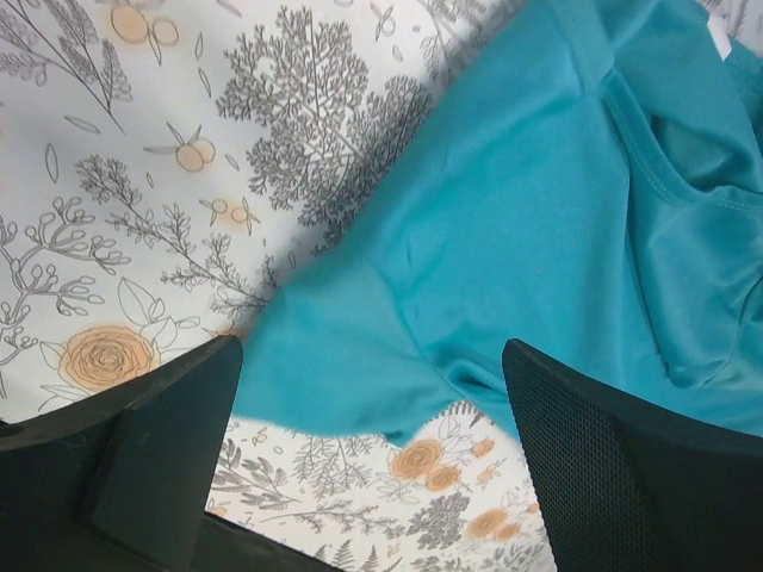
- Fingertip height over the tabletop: 3 inches
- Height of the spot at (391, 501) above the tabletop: 0 inches
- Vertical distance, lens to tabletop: 8 inches
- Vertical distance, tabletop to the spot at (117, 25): 0 inches
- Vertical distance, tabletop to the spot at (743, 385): 1 inch
